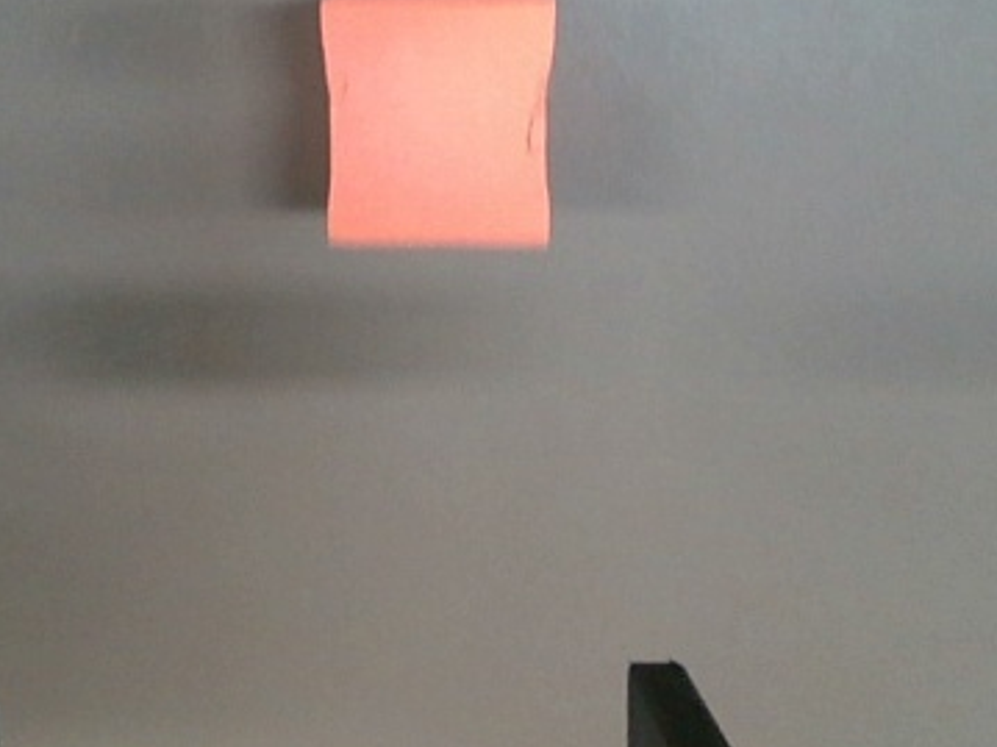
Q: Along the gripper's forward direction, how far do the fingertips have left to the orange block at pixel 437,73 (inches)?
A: 4.7 inches
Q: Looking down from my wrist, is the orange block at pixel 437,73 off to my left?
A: nope
